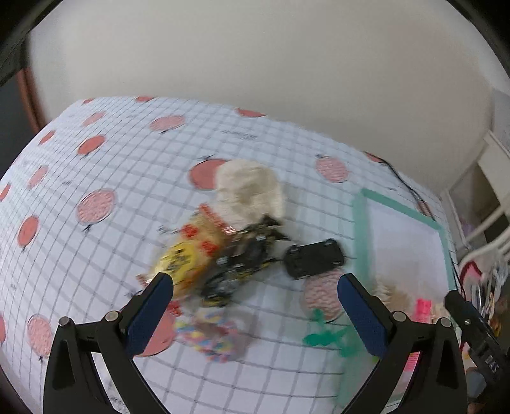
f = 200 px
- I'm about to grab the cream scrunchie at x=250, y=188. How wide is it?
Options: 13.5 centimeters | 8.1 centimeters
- 8.1 centimeters
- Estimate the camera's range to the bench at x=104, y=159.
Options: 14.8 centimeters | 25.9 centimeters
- 25.9 centimeters
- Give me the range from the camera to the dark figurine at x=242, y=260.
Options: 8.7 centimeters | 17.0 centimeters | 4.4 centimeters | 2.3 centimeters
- 17.0 centimeters
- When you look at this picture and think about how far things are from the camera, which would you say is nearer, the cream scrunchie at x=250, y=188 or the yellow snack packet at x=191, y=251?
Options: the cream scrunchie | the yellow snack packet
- the yellow snack packet
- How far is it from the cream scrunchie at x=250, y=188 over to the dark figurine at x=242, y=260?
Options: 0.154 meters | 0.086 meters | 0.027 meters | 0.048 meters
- 0.086 meters
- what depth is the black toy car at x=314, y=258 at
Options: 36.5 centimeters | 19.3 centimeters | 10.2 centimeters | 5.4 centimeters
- 19.3 centimeters
